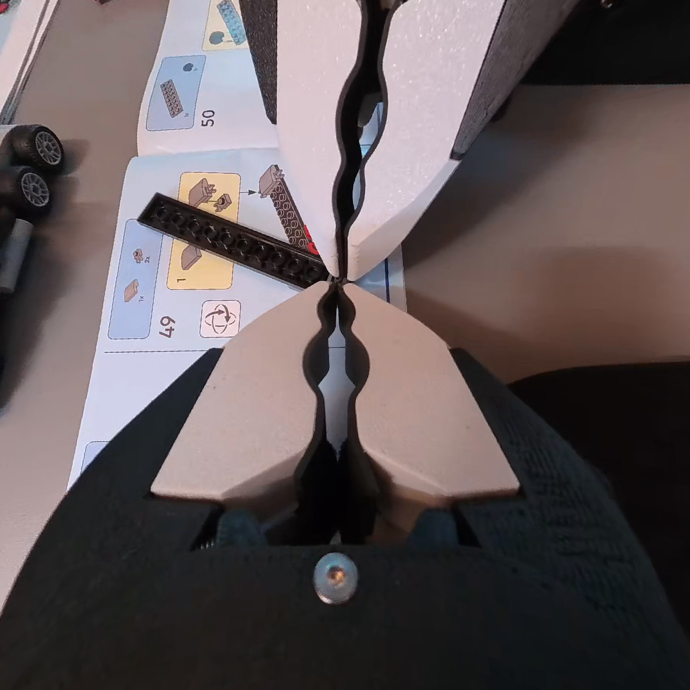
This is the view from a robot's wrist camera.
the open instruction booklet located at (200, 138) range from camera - 0.182 m.
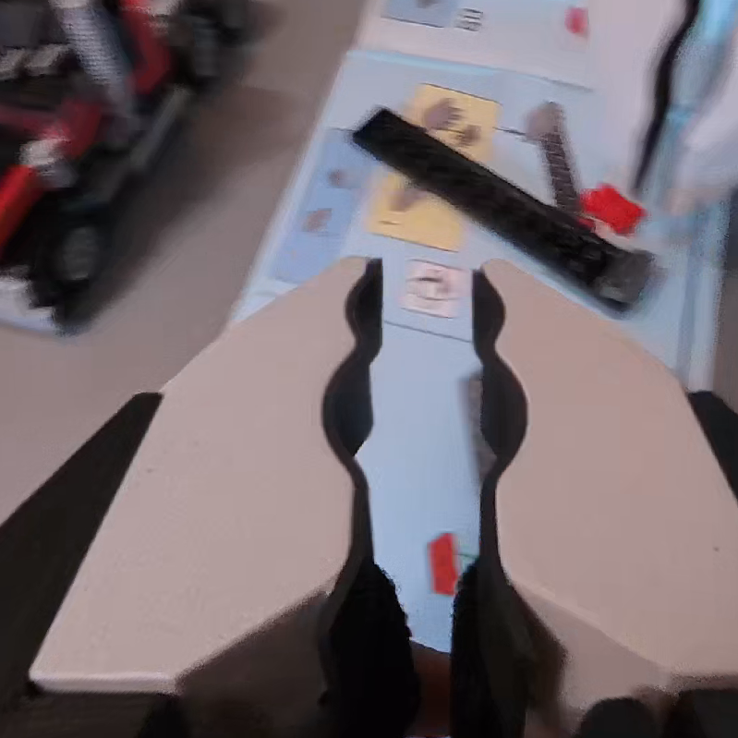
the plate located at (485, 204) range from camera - 0.207 m.
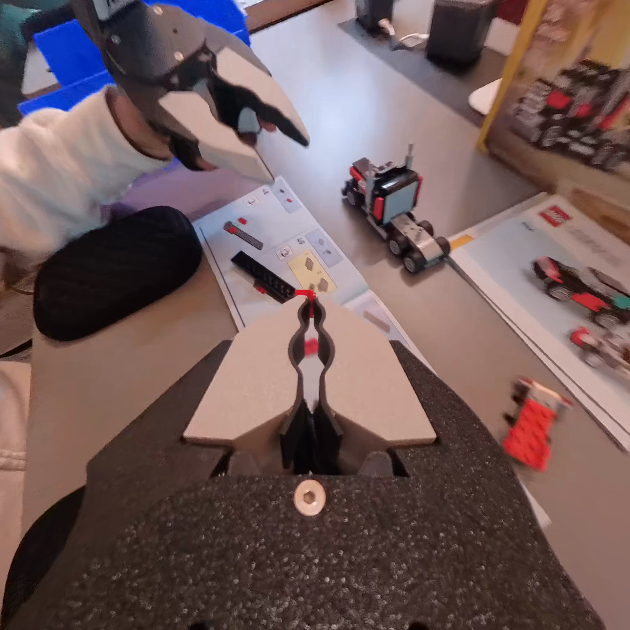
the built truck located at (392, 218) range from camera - 0.256 m.
